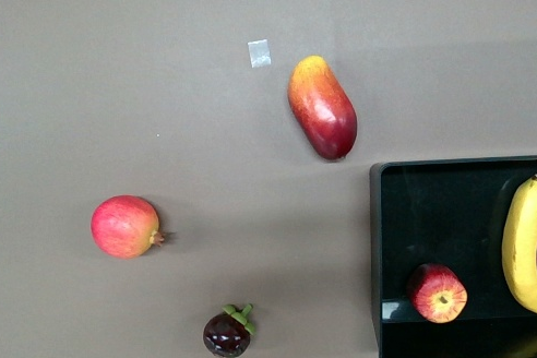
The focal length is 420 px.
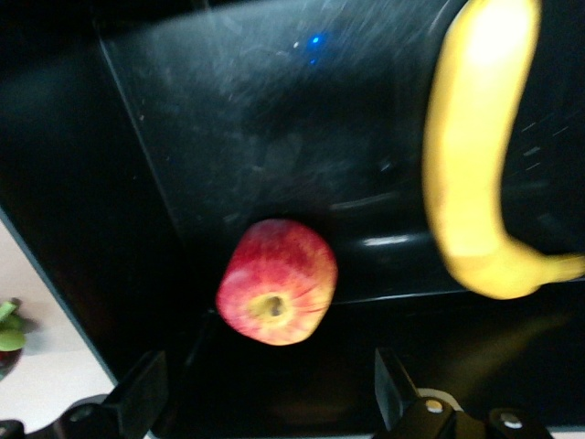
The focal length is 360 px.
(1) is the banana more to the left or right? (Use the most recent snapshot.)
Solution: right
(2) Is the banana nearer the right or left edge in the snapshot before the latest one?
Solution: right
